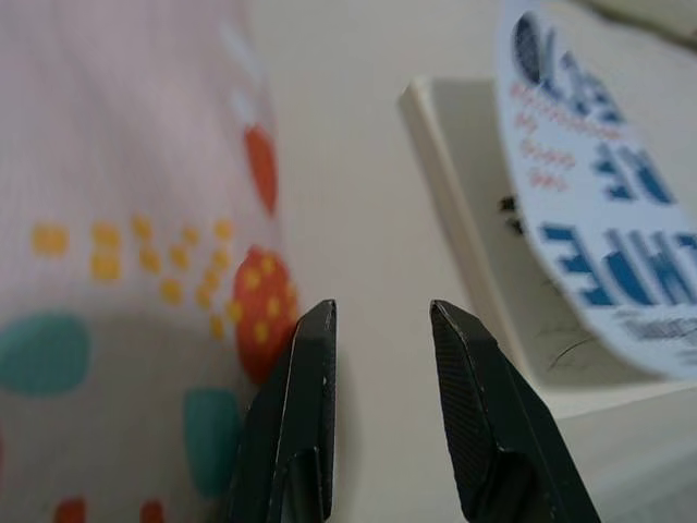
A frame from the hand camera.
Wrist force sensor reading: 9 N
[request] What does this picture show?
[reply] Two dark gripper jaws point toward a pale surface, with a patterned pink fabric on the left and a curled, printed white paper over a pale, flat-topped object on the right.
[request] At what distance from the camera does the blue-lettered sheet at pixel (x=595, y=252) appear? A rough figure will do. Use a full sentence.
[reply] Looking through the camera, the blue-lettered sheet at pixel (x=595, y=252) is about 7 inches away.
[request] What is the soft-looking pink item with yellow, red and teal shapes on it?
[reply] A patterned fabric
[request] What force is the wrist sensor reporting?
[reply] 9 N
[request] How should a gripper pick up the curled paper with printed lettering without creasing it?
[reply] Pinch its edge gently
[request] What distance separates pixel (x=517, y=444) from the camera? A rough figure will do. Use a full sentence.
[reply] The camera sees pixel (x=517, y=444) at a depth of 3 inches.
